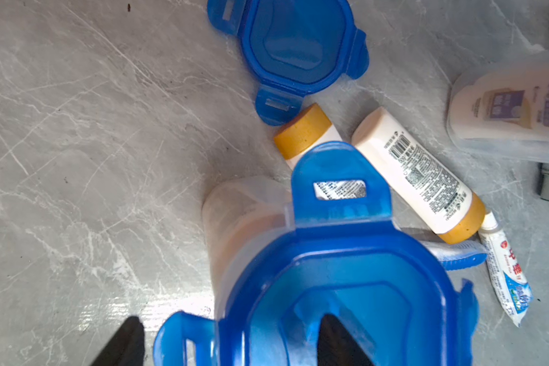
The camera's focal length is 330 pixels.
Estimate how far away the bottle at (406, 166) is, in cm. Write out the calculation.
Actual size ~ 12.2 cm
Endpoints: (361, 123), (475, 232)
Apparent size = sqrt((475 - 361)**2 + (232 - 123)**2) = 158 px
Distance = focal length * actual size / apparent size = 330 * 12.2 / 158 = 25.5 cm
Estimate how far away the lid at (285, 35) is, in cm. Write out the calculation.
Actual size ~ 8.5 cm
Endpoints: (244, 57), (347, 4)
Apparent size = sqrt((347 - 244)**2 + (57 - 4)**2) = 116 px
Distance = focal length * actual size / apparent size = 330 * 8.5 / 116 = 24.2 cm
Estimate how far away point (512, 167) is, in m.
0.288
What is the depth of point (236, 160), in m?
0.247
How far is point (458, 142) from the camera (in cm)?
26.9
